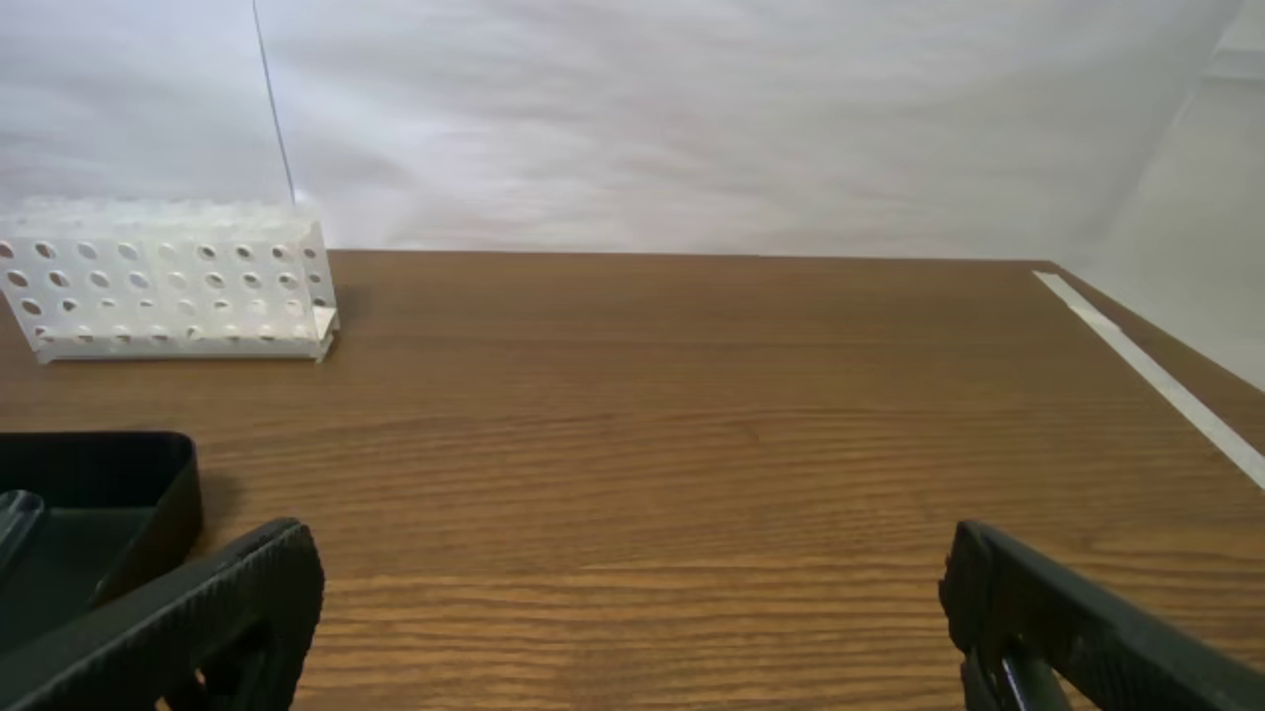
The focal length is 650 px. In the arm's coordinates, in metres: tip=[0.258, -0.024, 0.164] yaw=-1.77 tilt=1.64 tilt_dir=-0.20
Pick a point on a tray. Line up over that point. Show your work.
Tray: pixel (119, 474)
Where the gripper would land: below the picture
Offset right in the picture ~ -0.248 m
Offset up in the picture ~ 0.152 m
Picture right, in the arm's axes = (cos(yaw), sin(yaw)) = (cos(-1.77), sin(-1.77)) = (-0.198, -0.980)
Picture up, in the arm's axes = (-sin(yaw), cos(yaw)) = (0.980, -0.198)
Move = offset right * picture right + offset up * picture up = -0.248 * (-0.198, -0.980) + 0.152 * (0.980, -0.198) = (0.198, 0.213) m
Target = tip + move = (0.258, -0.024) + (0.198, 0.213) = (0.456, 0.189) m
Distance to move = sqrt(0.198**2 + 0.213**2) = 0.291 m
Lined up before the move (within 0.02 m)? 0.291 >= 0.02, so no
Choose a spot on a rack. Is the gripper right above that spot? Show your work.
Rack: pixel (168, 281)
Where the gripper would land: below the picture
Offset right in the picture ~ -0.307 m
Offset up in the picture ~ 0.287 m
Picture right, in the arm's axes = (cos(yaw), sin(yaw)) = (cos(-1.77), sin(-1.77)) = (-0.198, -0.980)
Picture up, in the arm's axes = (-sin(yaw), cos(yaw)) = (0.980, -0.198)
Move = offset right * picture right + offset up * picture up = -0.307 * (-0.198, -0.980) + 0.287 * (0.980, -0.198) = (0.342, 0.244) m
Target = tip + move = (0.258, -0.024) + (0.342, 0.244) = (0.600, 0.220) m
Distance to move = sqrt(0.342**2 + 0.244**2) = 0.420 m
Lined up (within 0.02 m)? 0.420 >= 0.02, so no
